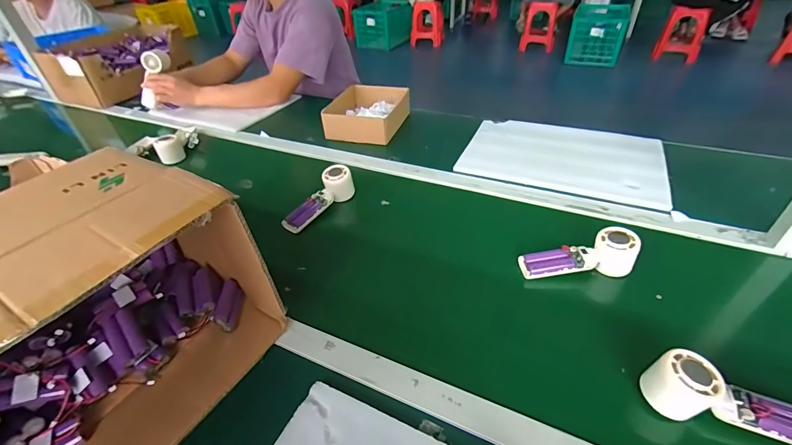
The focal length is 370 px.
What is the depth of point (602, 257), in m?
0.530
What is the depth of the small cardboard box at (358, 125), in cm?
97.4
